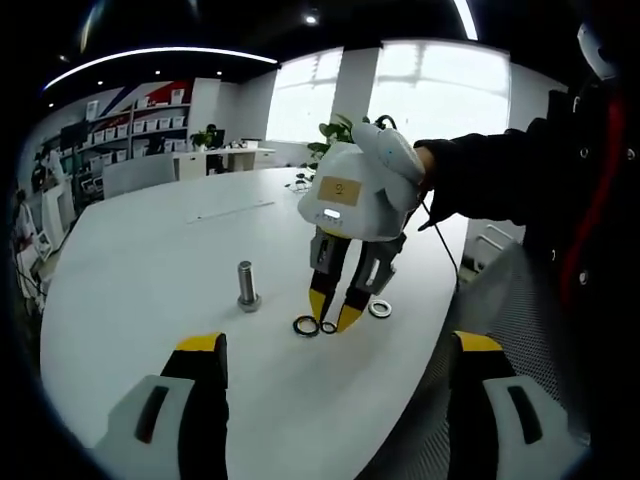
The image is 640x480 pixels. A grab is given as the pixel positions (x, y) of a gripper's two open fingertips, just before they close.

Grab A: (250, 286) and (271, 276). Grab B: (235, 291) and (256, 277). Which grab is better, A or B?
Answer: B

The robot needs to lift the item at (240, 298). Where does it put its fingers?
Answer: [[233, 279], [260, 290]]

